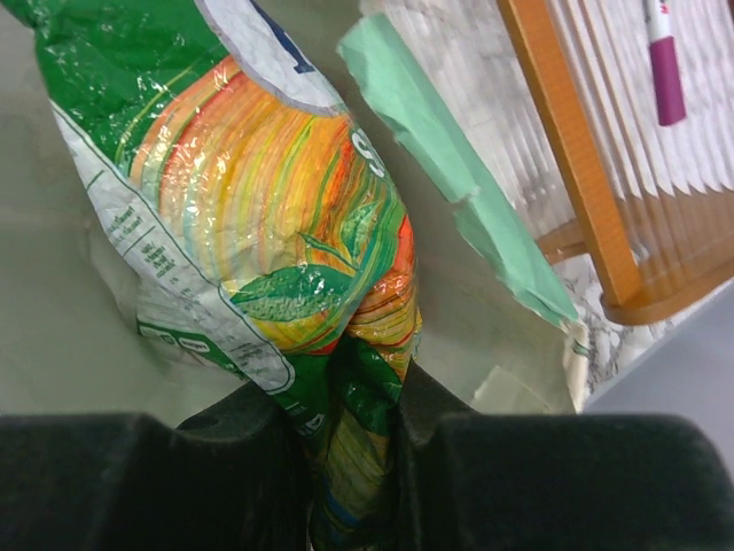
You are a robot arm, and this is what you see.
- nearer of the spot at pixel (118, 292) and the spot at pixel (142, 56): The spot at pixel (142, 56)
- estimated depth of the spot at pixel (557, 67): 8.4 inches
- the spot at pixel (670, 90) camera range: 8.9 inches
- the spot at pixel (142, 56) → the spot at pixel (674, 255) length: 11.6 inches
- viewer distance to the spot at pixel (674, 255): 10.4 inches
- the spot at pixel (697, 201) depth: 12.5 inches
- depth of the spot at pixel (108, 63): 2.4 inches
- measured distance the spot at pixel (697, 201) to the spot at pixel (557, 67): 7.2 inches
